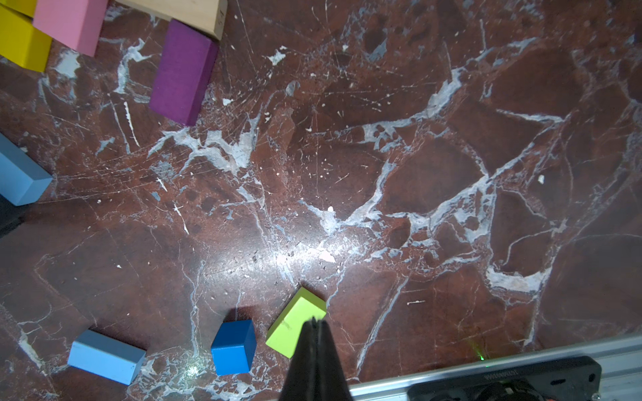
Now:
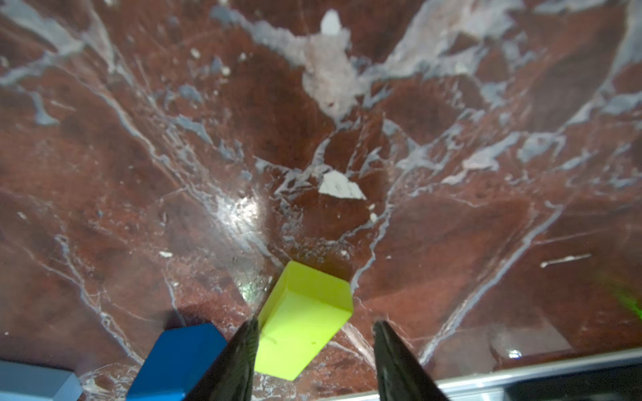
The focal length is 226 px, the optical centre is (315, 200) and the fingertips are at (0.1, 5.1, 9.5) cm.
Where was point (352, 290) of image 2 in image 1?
[326, 307]
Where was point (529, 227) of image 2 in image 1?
[398, 284]
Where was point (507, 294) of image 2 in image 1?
[396, 318]
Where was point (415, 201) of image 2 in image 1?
[354, 266]
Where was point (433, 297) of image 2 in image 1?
[363, 316]
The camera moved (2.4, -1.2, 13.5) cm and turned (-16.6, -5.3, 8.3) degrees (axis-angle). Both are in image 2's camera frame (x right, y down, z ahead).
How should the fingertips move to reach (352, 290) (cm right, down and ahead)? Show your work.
In image 1: (326, 307)
Lens distortion: small, but non-square pixels can throw off triangulation
Depth ≈ 10.5 cm
Right of the camera ≈ 1.7 cm
Down from the camera ≈ 3.9 cm
From the fingertips = (right, down, depth) − fingertips = (1.7, 3.9, 10.5) − (0.1, 5.1, 9.5) = (1.6, -1.2, 1.0) cm
Would the fingertips close on that exact spot? maybe
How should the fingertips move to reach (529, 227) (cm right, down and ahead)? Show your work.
In image 1: (398, 284)
Lens distortion: small
Without the rotation = (398, 284) rotated by (16.6, 5.3, -8.3) degrees = (424, 203)
Disparity in x = 424 − 529 = -105 px
Pixels from centre = 424 − 315 = 109 px
Depth = (focal length × move right − pixels from centre × move ahead) / disparity = (226 × 2.4 − 109 × 13.5) / (-105) = (542.4 − 1471.5) / (-105) = -929.1 / (-105) = 8.8 cm
Right of the camera = (x − centre x) × depth / focal length = (529 − 315) × 8.8 / 226 = 8.3 cm
Down from the camera = (y − centre y) × depth / focal length = (227 − 200) × 8.8 / 226 = 1.1 cm
From the fingertips = (right, down, depth) − fingertips = (8.3, 1.1, 8.8) − (0.1, 5.1, 9.5) = (8.2, -4.0, -0.7) cm
Would the fingertips close on that exact spot? no
